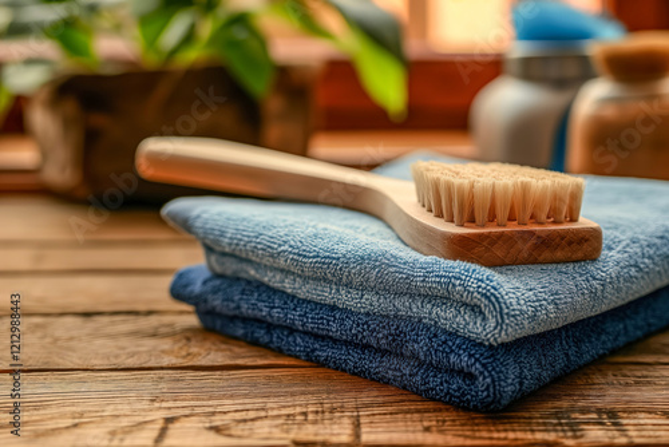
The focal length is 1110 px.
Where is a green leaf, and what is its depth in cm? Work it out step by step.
Pixel: (380, 74)
Opposite edges: (353, 27), (403, 117)
Apparent size = sqrt((403 - 353)^2 + (117 - 27)^2) = 103 px
Physical size: about 7.4 cm
Distance from the camera = focal length * physical size / apparent size = 1110 * 7.4 / 103 = 79.7 cm
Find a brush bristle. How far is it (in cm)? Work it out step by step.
Pixel: (497, 193)
Opposite edges: (416, 186), (582, 198)
Apparent size = sqrt((582 - 416)^2 + (198 - 186)^2) = 166 px
Physical size: about 7.1 cm
Distance from the camera = focal length * physical size / apparent size = 1110 * 7.1 / 166 = 47.5 cm
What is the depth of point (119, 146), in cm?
79.7
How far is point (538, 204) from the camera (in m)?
0.474
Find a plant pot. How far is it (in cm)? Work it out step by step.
Pixel: (162, 109)
Opposite edges: (39, 143), (312, 101)
Apparent size = sqrt((312 - 39)^2 + (143 - 101)^2) = 276 px
Physical size: about 19.9 cm
Distance from the camera = focal length * physical size / apparent size = 1110 * 19.9 / 276 = 80.0 cm
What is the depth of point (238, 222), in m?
0.528
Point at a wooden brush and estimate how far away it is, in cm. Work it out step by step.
Pixel: (424, 221)
Opposite edges: (139, 153), (601, 233)
Apparent size = sqrt((601 - 139)^2 + (233 - 153)^2) = 469 px
Physical size: about 20.4 cm
Distance from the camera = focal length * physical size / apparent size = 1110 * 20.4 / 469 = 48.3 cm
